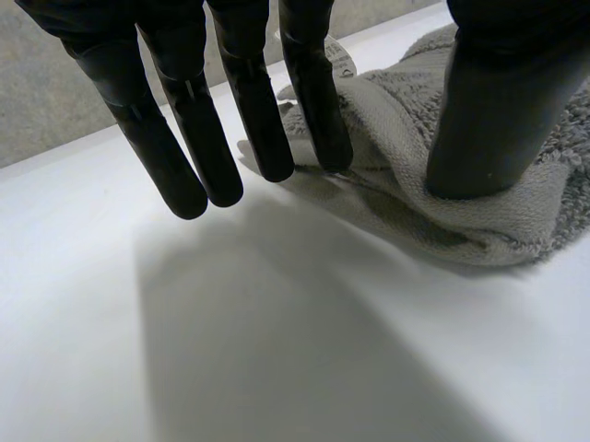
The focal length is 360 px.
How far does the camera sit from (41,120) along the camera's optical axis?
1.810ft

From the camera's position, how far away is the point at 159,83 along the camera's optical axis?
0.59 m

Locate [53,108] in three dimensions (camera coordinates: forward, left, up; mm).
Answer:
(551, 373, 179)

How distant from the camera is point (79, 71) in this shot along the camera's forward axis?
0.55 meters

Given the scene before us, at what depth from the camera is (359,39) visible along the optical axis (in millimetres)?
657

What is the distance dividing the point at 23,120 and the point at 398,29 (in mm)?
634

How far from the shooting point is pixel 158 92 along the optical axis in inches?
23.70

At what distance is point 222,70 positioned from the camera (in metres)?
0.63

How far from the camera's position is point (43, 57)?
1.720ft

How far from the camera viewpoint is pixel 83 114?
0.57 meters

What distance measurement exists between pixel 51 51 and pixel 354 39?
0.49 meters

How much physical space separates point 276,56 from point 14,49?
39.8cm

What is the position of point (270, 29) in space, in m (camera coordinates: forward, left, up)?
(0.643, 0.045, 0.348)

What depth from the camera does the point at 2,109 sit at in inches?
20.72

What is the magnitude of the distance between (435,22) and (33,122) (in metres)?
0.68

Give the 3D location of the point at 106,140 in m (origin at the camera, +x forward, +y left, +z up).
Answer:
(0.544, 0.287, 0.127)
